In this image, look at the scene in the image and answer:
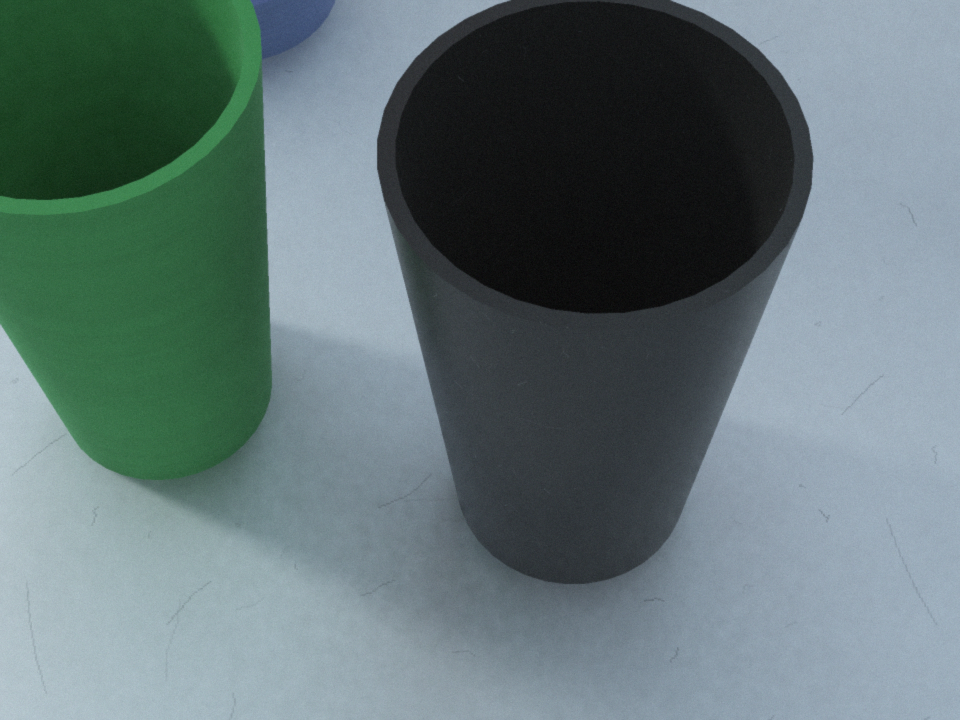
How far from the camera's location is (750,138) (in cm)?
30.2

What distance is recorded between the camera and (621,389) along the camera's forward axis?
28.4cm

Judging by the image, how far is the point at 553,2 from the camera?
11.83 inches

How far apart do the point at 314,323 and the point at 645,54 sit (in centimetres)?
12.2

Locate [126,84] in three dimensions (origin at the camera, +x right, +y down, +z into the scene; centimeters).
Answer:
(-6.9, -5.4, 34.6)

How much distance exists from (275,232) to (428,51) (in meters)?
0.13

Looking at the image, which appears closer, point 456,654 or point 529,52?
point 529,52

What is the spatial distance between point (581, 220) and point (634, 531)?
6.1cm

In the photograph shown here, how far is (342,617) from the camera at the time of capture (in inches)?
14.25

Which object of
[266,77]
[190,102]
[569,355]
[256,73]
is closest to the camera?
[569,355]

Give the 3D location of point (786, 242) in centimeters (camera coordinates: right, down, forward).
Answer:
(4.7, -1.8, 27.3)

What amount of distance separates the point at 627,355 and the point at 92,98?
0.13 metres

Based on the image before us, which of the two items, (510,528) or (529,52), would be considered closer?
(529,52)

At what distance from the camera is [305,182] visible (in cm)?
42.2

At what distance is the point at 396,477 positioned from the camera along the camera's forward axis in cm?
37.9

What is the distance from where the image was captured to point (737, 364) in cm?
30.5

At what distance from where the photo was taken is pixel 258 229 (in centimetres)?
33.0
